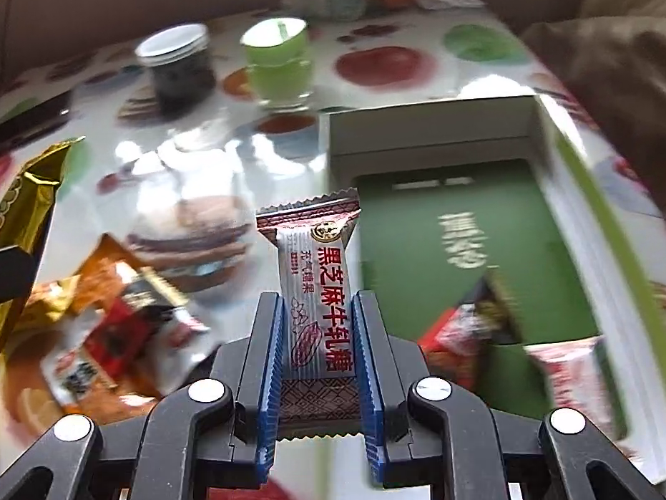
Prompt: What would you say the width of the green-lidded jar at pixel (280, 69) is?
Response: Approx. 5.4 centimetres

